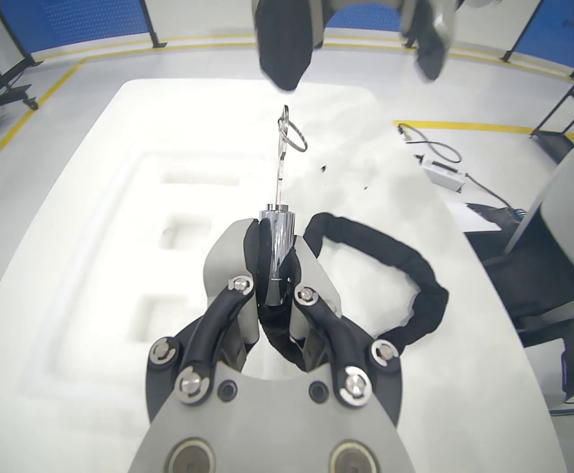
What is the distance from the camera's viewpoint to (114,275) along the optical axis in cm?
20.2

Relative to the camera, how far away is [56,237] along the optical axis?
0.812 ft

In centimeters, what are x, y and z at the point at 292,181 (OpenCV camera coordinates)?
(2.7, -9.1, 33.3)

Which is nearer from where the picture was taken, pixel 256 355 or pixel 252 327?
pixel 252 327

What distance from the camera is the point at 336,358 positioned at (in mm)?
66

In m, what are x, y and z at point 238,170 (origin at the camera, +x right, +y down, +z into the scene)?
(-0.049, -0.094, 0.289)

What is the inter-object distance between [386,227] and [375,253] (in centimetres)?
5.6

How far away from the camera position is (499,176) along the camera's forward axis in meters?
1.290

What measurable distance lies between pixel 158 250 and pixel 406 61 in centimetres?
321.7

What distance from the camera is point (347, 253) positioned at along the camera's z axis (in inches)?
10.45

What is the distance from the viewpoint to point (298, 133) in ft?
1.297

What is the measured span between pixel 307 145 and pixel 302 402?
1.299ft

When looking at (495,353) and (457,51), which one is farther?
(457,51)

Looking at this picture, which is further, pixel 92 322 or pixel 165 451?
pixel 92 322

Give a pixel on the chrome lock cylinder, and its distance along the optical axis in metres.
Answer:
(279, 241), 0.107 metres

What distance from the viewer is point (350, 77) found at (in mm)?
1923

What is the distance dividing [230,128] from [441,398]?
1.563 ft

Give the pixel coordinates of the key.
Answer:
(281, 152)

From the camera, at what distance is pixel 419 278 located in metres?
0.241
